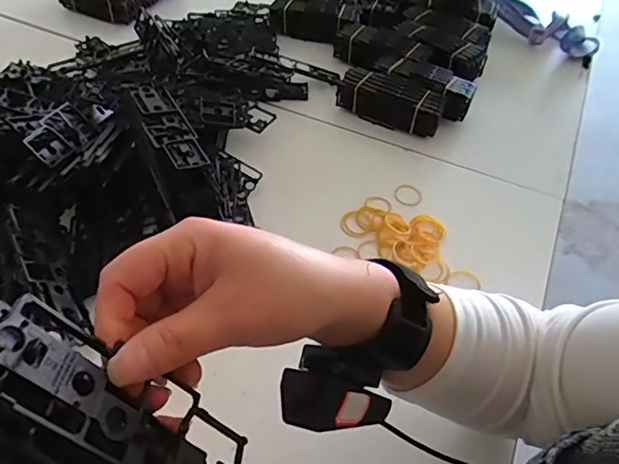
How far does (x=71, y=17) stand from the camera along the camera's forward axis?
2.576 feet

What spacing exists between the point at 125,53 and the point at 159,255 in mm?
539

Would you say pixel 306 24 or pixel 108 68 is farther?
pixel 306 24

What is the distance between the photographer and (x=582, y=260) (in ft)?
4.97

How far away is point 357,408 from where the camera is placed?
27.9 centimetres

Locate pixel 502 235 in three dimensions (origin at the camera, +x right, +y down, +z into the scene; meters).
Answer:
(0.245, 0.004, 0.648)

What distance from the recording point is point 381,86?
608mm

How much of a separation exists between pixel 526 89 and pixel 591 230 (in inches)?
39.39

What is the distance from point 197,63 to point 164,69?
0.164ft

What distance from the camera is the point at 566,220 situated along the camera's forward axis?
165.9 cm

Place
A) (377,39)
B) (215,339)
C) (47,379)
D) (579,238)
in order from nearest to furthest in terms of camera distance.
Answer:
(47,379), (215,339), (377,39), (579,238)

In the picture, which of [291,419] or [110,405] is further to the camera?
[291,419]

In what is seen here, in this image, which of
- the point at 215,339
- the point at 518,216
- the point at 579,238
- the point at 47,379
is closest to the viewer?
the point at 47,379

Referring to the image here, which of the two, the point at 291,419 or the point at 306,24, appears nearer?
the point at 291,419

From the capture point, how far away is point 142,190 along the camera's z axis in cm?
51.4

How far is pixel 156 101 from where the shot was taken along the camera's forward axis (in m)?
0.51

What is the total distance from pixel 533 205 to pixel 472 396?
1.144ft

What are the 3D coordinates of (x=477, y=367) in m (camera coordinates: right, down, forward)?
(0.100, 0.080, 0.304)

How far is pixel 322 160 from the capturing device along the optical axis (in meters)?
0.63

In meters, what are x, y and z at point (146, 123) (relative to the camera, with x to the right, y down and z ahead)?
(-0.160, -0.106, 0.498)

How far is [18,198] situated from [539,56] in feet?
2.45

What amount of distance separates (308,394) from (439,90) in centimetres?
46.4

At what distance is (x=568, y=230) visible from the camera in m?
1.64
